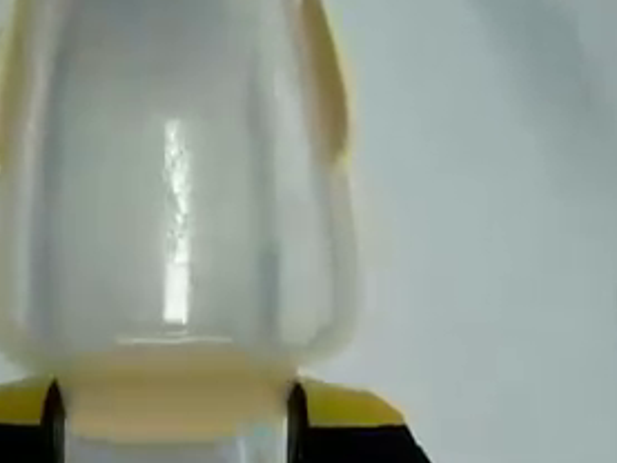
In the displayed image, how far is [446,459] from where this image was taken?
9.12 inches

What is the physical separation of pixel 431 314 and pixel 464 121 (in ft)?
0.418

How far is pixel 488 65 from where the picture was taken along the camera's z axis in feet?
1.060

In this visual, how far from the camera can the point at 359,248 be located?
0.243m

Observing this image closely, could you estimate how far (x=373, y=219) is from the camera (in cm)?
25.0

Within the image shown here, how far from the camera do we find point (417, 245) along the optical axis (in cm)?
25.6

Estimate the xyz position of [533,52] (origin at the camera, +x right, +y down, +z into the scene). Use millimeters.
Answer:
(203, -139, 354)

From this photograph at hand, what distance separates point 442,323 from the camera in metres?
0.250

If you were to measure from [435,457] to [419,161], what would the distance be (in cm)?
16.5

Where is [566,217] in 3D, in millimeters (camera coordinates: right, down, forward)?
(192, -4, 310)

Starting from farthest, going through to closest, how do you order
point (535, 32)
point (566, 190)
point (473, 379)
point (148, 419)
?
point (535, 32) → point (566, 190) → point (473, 379) → point (148, 419)

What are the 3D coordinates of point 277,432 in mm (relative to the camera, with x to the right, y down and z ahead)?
(-9, 93, 205)

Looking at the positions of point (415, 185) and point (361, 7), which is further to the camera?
point (361, 7)

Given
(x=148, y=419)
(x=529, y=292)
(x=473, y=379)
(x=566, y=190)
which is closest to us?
(x=148, y=419)

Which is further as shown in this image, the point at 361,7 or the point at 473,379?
the point at 361,7

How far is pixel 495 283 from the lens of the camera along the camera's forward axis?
0.270 m

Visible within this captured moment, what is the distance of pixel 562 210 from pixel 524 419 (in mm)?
143

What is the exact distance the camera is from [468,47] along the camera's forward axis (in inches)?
12.64

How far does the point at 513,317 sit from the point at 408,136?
12.6cm

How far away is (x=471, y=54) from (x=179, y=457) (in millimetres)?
314

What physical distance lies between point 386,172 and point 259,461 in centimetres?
16.2

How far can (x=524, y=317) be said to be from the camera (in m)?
0.272
